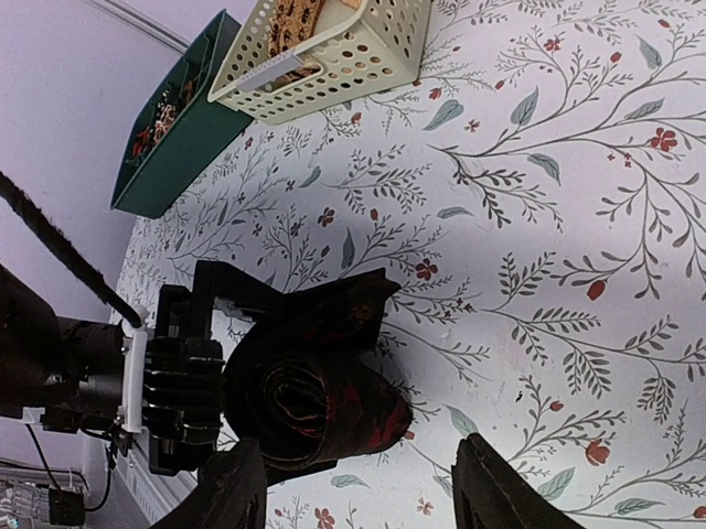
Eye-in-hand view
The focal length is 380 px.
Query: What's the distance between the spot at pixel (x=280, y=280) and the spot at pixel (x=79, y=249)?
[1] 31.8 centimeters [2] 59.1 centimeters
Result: [2] 59.1 centimeters
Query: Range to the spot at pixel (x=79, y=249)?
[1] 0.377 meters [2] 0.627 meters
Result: [2] 0.627 meters
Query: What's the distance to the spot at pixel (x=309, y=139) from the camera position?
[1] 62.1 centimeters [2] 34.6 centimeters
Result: [2] 34.6 centimeters
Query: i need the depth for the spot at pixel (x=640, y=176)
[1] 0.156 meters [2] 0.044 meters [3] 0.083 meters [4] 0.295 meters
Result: [1] 0.156 meters
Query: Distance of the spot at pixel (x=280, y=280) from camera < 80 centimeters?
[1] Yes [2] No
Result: [1] Yes
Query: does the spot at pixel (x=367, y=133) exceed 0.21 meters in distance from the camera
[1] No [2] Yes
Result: [2] Yes
